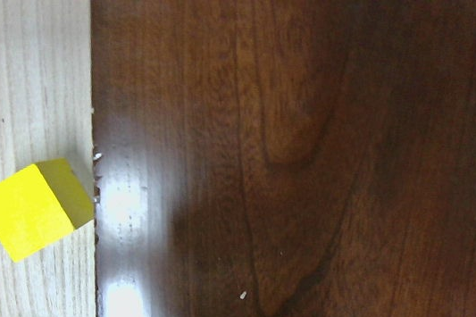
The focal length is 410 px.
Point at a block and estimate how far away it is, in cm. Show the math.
Position in the image: (40, 204)
Edges: (16, 172), (55, 240)
Span in the image = √((55 − 16)² + (240 − 172)²) = 78 px
True span ≈ 4.9 cm
Distance from the camera = focal length × true span / span in the image = 410 × 4.9 / 78 = 25.8 cm
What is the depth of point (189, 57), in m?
0.210
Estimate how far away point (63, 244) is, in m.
0.321
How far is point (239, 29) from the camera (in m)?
0.207
